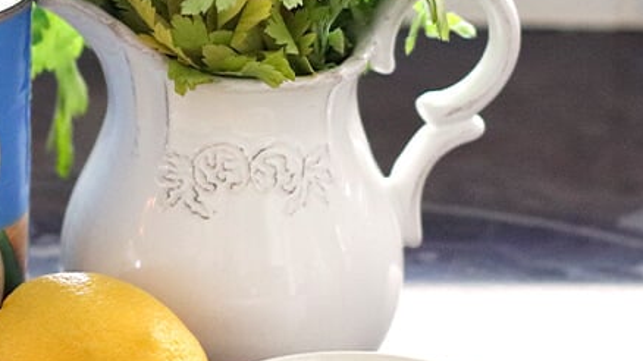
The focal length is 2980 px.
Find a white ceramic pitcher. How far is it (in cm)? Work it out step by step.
Location: (267, 184)
Opposite edges: (65, 260), (511, 71)
Span in the image = sqrt((511 - 65)^2 + (260 - 71)^2) = 484 px
Actual span: about 12.9 cm
Distance from the camera = focal length * actual span / span in the image = 2980 * 12.9 / 484 = 79.4 cm
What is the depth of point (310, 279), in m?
0.79
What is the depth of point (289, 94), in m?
0.78
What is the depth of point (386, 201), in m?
0.81
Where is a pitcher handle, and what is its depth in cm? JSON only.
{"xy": [451, 100], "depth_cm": 81.5}
